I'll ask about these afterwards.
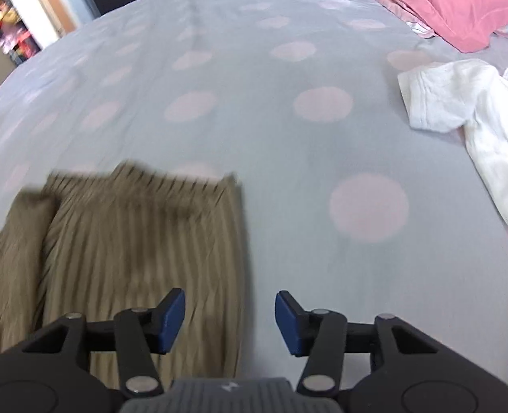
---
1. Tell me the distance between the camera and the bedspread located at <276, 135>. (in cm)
37.3 centimetres.
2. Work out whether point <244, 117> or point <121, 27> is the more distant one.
Point <121, 27>.
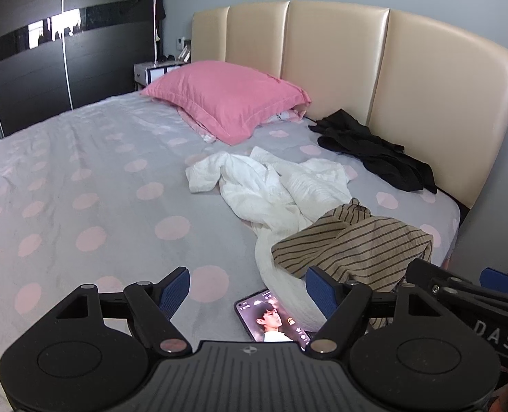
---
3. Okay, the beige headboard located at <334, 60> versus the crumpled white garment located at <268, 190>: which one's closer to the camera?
The crumpled white garment.
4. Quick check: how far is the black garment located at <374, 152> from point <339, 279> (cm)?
55.6 centimetres.
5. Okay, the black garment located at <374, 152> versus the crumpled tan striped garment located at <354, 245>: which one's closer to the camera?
The crumpled tan striped garment.
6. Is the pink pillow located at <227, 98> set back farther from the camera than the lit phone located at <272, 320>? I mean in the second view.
Yep.
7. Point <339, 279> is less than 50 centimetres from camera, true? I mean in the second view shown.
Yep.
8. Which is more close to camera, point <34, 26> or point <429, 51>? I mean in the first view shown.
Point <429, 51>.
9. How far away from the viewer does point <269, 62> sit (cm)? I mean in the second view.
106.2 centimetres.
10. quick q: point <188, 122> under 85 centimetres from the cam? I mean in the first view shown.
Yep.
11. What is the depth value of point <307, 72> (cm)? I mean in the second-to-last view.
45.2 centimetres.
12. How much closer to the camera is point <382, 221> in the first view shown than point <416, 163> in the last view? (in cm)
39.4 centimetres.
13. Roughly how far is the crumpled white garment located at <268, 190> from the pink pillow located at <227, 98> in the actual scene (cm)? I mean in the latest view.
50.0 centimetres.
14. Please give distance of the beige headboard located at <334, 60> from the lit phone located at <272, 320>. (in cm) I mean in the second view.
90.0 centimetres.
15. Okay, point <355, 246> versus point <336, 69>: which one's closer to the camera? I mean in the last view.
Point <355, 246>.
